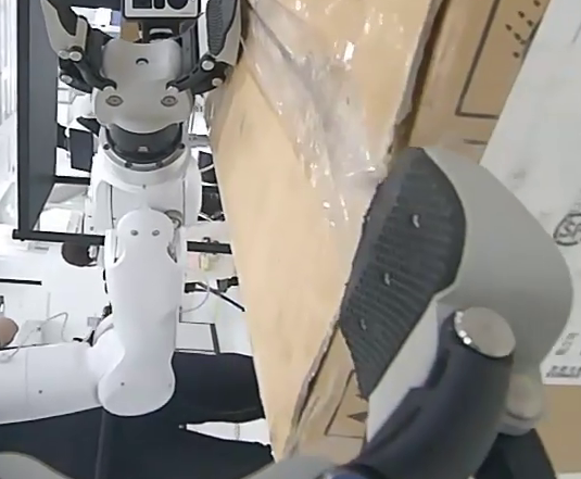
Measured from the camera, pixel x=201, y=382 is 100.6cm away.
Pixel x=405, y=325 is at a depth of 8.5cm.
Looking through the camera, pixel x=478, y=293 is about 7.9cm away.
